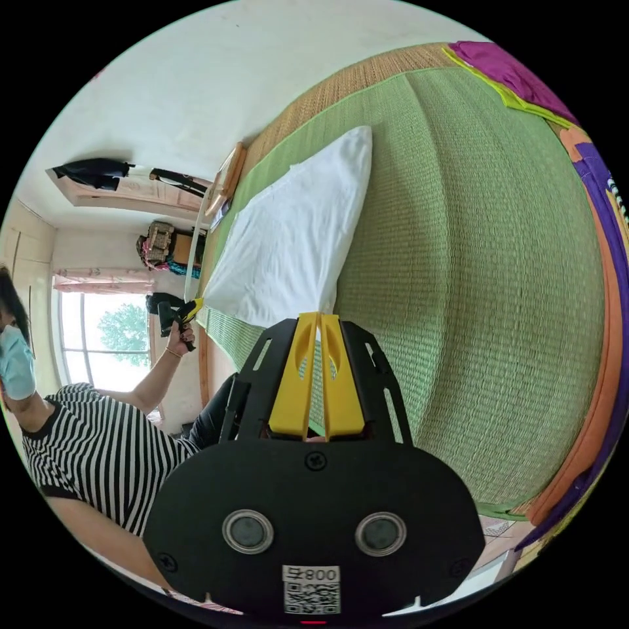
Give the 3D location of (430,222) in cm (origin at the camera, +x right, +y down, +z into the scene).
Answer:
(13.5, -11.5, 17.7)

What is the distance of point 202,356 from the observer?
9.816 ft

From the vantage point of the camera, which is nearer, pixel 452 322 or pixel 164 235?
pixel 452 322

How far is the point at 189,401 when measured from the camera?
9.406 ft

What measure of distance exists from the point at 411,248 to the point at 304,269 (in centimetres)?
17.7

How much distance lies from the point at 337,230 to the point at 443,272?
16.6 centimetres

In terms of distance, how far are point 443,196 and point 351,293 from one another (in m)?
0.18

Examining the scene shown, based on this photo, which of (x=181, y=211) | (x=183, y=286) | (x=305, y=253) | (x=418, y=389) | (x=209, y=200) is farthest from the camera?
(x=183, y=286)

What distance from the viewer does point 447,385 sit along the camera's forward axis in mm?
159

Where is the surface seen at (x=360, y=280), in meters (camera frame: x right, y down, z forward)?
(0.060, -0.055, 0.250)

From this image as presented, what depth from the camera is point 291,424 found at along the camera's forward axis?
6.0 cm

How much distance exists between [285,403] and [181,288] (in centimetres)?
336.0

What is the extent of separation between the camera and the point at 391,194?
21.4cm

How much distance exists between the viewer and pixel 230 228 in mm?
654

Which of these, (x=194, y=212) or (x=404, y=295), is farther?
(x=194, y=212)

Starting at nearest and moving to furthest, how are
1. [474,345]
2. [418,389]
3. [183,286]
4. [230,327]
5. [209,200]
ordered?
[474,345] → [418,389] → [230,327] → [209,200] → [183,286]

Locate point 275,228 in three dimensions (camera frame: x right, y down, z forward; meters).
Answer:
(-0.100, -0.214, 0.400)

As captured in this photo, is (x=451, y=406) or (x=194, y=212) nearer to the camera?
(x=451, y=406)

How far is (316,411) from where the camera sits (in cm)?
27.6

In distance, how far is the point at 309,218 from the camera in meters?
0.31

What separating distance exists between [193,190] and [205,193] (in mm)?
280

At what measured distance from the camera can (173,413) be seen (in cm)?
261.2

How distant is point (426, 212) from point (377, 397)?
0.23m
